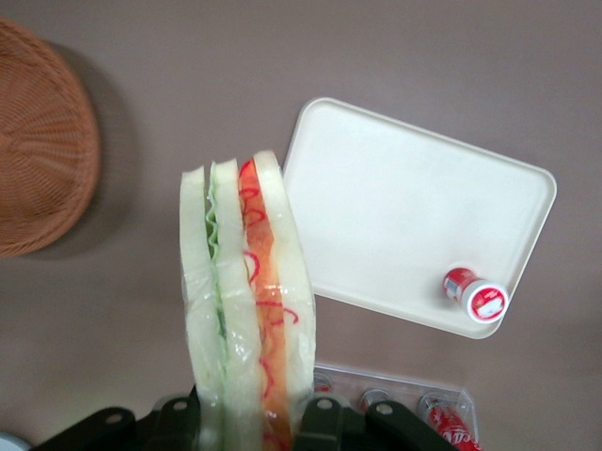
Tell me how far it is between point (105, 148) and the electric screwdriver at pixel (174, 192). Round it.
I can't tell, because I don't see any electric screwdriver.
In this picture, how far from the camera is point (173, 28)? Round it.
~47 centimeters
